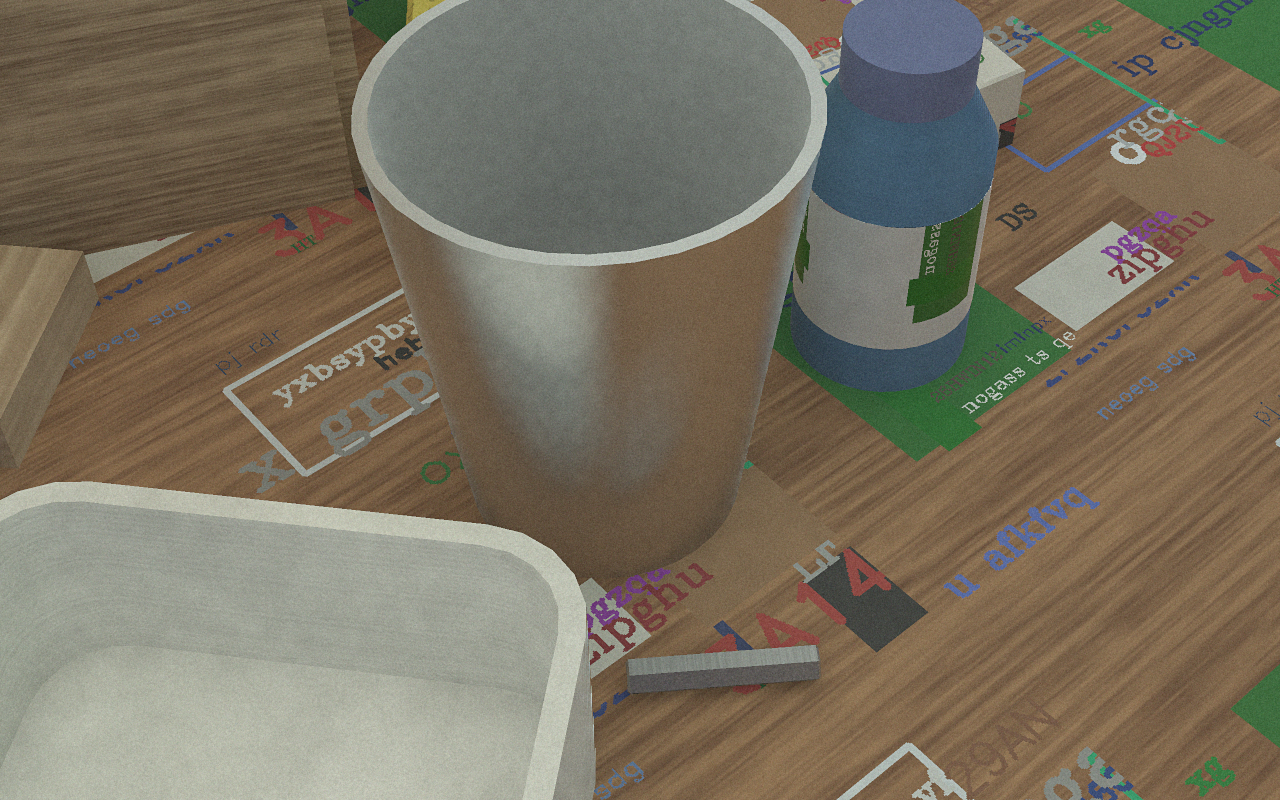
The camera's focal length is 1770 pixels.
Prompt: Find the depth of the surface at (1000, 337).
Options: 44.3 cm | 72.0 cm | 16.8 cm | 27.3 cm
Response: 44.3 cm

Prompt: Estimate the distance from the camera to the cup seen at (595, 159).
Options: 228.8 cm | 127.2 cm | 39.3 cm | 70.7 cm
Response: 39.3 cm

Prompt: Which is closer: the surface at (326, 771), the surface at (422, 362)?
Options: the surface at (326, 771) | the surface at (422, 362)
Response: the surface at (326, 771)

Prompt: How far back from the lens is the bottle seen at (896, 199)?
Options: 72.8 cm | 20.4 cm | 10.8 cm | 38.6 cm
Response: 38.6 cm

Prompt: Depth to the surface at (605, 636), please.
Options: 60.5 cm | 38.4 cm
Response: 38.4 cm

